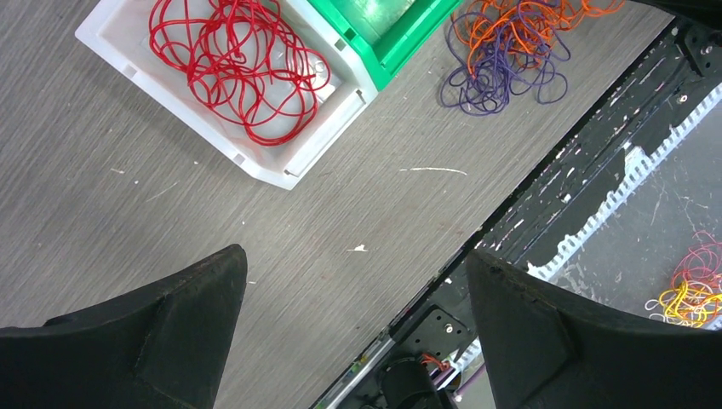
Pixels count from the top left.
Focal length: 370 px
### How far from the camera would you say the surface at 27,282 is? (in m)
0.342 metres from the camera.

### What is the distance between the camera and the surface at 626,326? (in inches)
It's 2.5 inches away.

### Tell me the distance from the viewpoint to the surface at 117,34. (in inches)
Maybe 9.4 inches.

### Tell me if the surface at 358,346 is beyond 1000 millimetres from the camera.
no

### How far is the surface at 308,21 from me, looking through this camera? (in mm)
Roughly 253 millimetres.

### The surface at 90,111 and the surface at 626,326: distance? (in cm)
Best guess: 38.2 centimetres.

